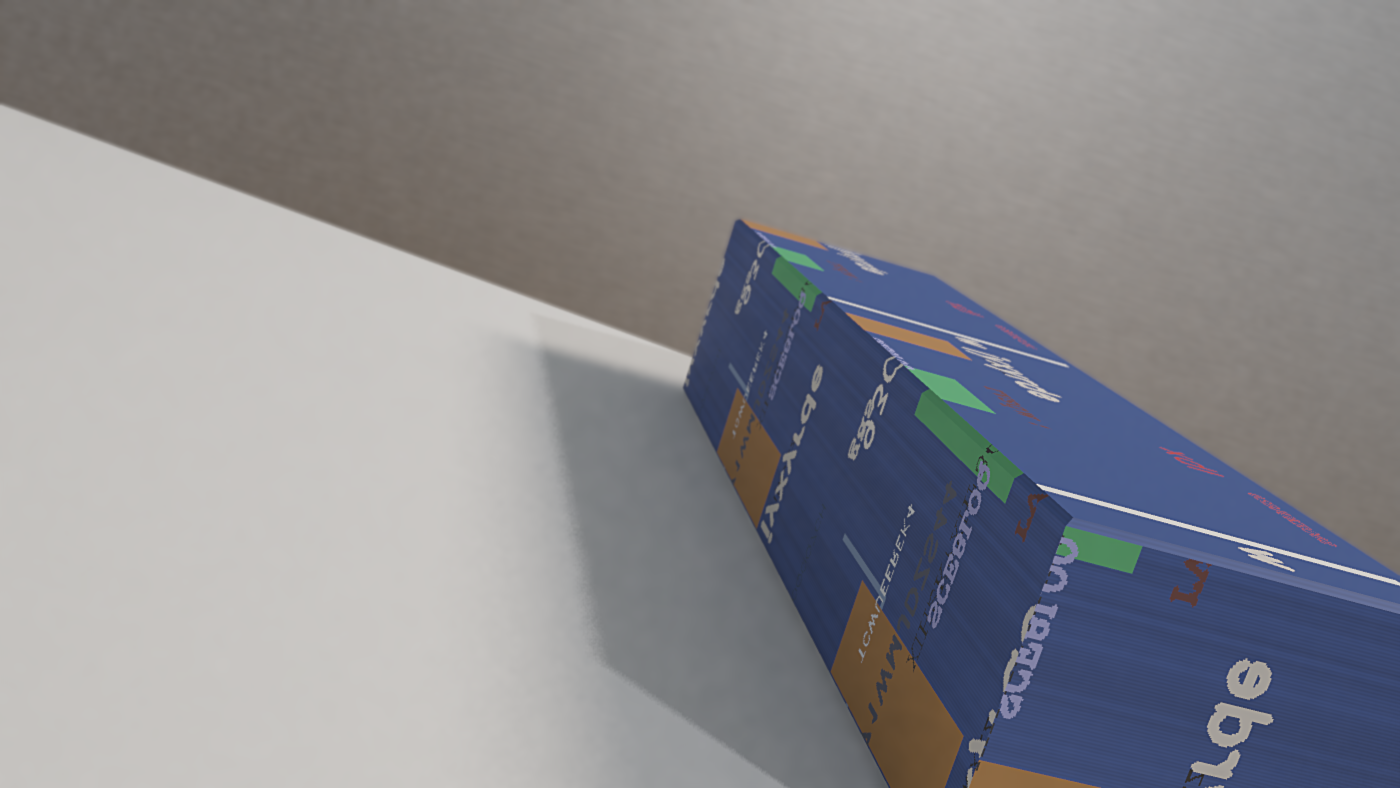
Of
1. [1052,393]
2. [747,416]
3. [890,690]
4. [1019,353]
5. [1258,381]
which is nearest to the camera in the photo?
[890,690]

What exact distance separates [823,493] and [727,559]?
0.071ft

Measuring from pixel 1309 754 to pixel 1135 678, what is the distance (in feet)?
0.07

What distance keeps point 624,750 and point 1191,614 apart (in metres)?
0.06

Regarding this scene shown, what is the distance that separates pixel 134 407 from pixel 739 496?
10.0cm

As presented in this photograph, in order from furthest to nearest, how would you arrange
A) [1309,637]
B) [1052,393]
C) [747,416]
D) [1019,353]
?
[747,416] → [1019,353] → [1052,393] → [1309,637]

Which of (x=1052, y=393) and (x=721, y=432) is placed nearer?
(x=1052, y=393)

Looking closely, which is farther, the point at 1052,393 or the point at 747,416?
the point at 747,416

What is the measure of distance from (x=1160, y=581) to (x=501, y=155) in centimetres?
279.4

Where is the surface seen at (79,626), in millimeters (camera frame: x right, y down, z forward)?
(-60, 23, 156)

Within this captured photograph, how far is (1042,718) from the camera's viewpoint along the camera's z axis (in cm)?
15.5

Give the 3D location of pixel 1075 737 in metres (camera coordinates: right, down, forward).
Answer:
(0.037, 0.033, 0.156)

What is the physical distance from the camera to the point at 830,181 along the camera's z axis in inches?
115.19

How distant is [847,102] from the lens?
289.5 centimetres

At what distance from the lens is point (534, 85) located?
9.372 feet

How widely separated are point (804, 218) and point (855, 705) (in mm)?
2776

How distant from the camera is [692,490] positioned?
0.888ft

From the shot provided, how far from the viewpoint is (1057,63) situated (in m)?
2.90

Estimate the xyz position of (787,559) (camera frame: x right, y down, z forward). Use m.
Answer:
(0.013, 0.024, 0.235)

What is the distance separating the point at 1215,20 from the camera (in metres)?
2.90

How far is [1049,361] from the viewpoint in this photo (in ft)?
0.85

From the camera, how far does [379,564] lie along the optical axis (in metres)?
0.20
